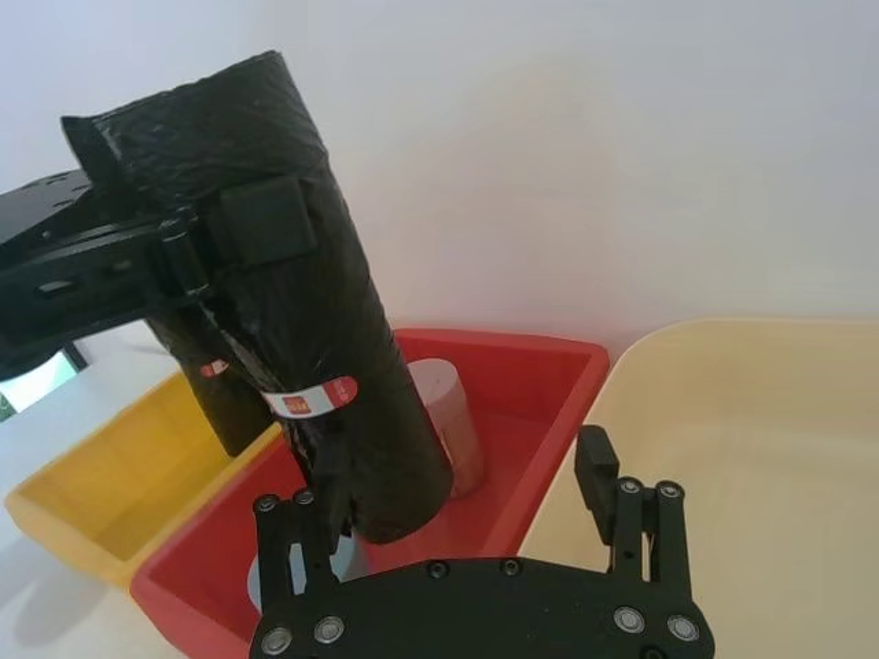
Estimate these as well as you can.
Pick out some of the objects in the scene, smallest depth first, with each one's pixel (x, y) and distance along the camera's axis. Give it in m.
beige plastic bin: [769, 430], 0.323 m
pink cylinder: [438, 383], 0.328 m
red plastic bin: [529, 397], 0.382 m
yellow plastic bin: [102, 507], 0.421 m

